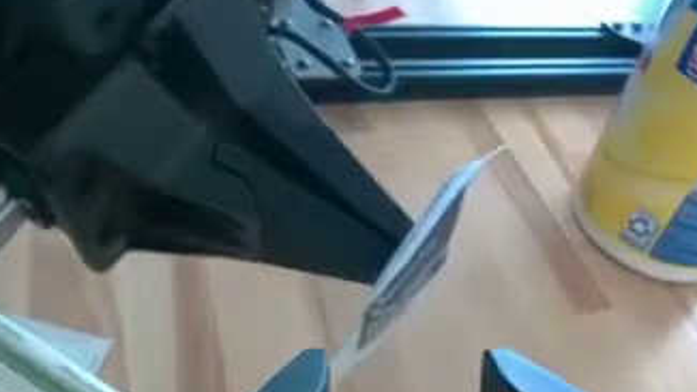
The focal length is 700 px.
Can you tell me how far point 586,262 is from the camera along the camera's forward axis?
41.4 centimetres

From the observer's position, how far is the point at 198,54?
0.489 feet

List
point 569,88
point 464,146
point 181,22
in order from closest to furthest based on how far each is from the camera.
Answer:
point 181,22 → point 464,146 → point 569,88

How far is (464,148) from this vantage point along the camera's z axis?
47.9 centimetres

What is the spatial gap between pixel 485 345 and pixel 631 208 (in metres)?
0.120

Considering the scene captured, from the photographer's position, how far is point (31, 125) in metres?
0.140

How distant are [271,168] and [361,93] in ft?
1.116

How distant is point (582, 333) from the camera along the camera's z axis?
37.1 centimetres

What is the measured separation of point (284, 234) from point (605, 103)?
46.3 centimetres

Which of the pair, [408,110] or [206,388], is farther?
[408,110]

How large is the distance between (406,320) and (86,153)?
0.249 m

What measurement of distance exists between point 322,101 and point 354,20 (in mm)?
70

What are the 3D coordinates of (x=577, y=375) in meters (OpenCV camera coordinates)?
(0.118, 0.092, 0.349)

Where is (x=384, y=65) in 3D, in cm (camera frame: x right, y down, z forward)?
(2.5, -8.9, 49.4)

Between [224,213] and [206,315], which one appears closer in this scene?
[224,213]

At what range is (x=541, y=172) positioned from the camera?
0.473 m

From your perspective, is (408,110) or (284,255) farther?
(408,110)

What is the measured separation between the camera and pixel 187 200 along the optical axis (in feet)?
0.477

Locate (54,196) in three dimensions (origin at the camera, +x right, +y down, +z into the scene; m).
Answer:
(-0.057, 0.000, 0.137)

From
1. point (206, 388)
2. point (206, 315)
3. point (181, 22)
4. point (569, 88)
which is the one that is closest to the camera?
point (181, 22)

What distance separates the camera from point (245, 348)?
33.2 centimetres

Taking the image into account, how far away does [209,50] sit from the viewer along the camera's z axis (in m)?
0.149

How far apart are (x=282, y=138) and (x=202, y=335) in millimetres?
205
